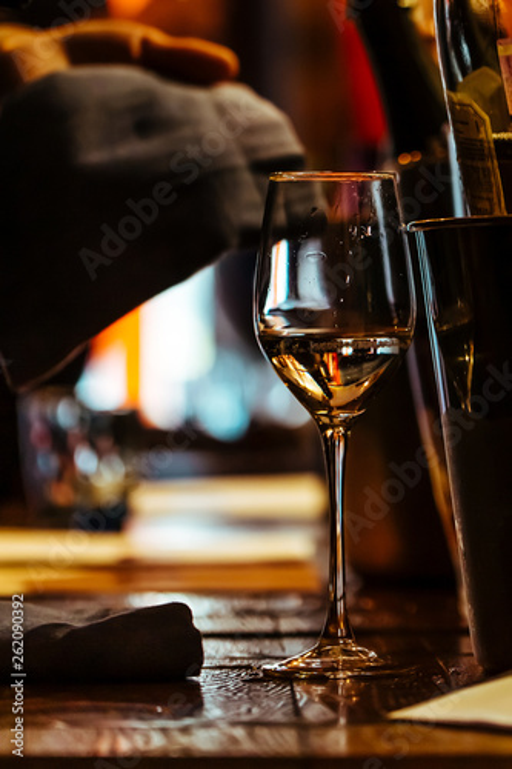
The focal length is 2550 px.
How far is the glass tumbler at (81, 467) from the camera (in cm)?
244.4
